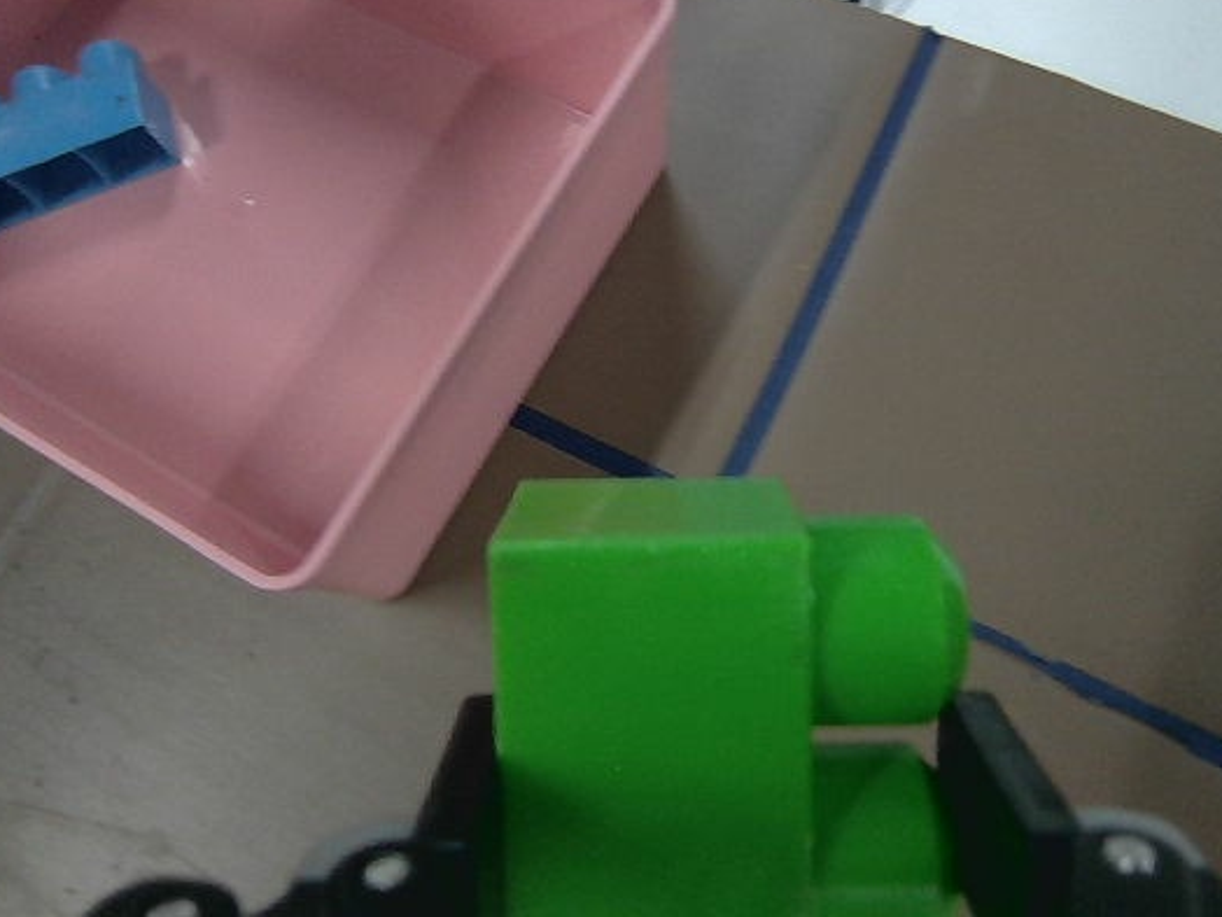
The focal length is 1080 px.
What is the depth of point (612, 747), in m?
0.130
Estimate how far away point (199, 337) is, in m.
0.452
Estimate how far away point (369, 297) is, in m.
0.449
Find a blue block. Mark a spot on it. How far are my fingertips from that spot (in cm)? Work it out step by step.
Where the fingertips would meet: pixel (725, 747), depth ≈ 16.0 cm
Blue block: pixel (73, 136), depth ≈ 44.0 cm
Ahead = object depth - fingertip depth = 44.0 - 16.0 = 28.0 cm
Right of the fingertips ≈ -24.4 cm
Down from the fingertips ≈ -14.7 cm
Total distance = √(ahead² + right² + down²) = √(28.0² + (-24.4)² + (-14.7)²) = 39.9 cm
